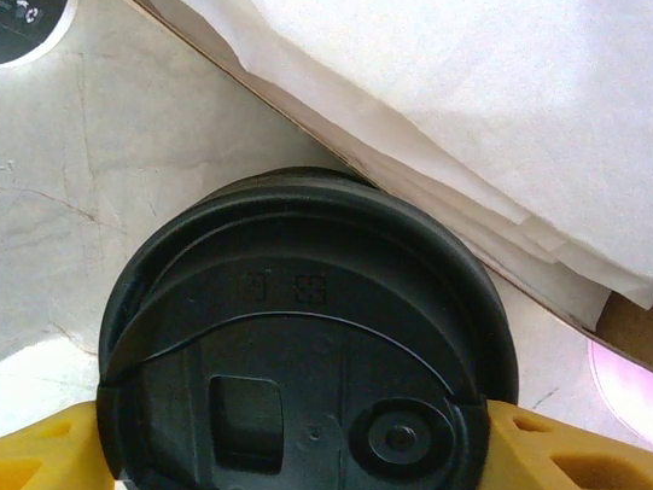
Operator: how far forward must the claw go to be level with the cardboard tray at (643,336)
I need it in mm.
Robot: ~46 mm
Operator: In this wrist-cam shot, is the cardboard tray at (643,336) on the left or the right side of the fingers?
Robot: right
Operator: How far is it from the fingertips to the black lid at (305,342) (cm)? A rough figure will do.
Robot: ~2 cm
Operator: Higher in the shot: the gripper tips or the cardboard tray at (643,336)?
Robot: the cardboard tray at (643,336)
